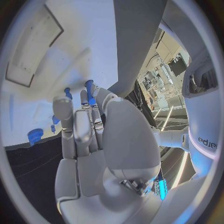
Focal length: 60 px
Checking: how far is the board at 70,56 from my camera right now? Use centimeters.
Around 6 centimeters.
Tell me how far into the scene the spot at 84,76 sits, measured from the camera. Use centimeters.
Its depth is about 11 centimeters.
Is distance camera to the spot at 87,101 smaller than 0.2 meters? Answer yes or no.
yes
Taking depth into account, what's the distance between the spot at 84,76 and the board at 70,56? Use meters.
About 0.05 meters.
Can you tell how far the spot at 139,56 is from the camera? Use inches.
Roughly 7 inches.
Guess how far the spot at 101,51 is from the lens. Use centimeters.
That's 9 centimeters.
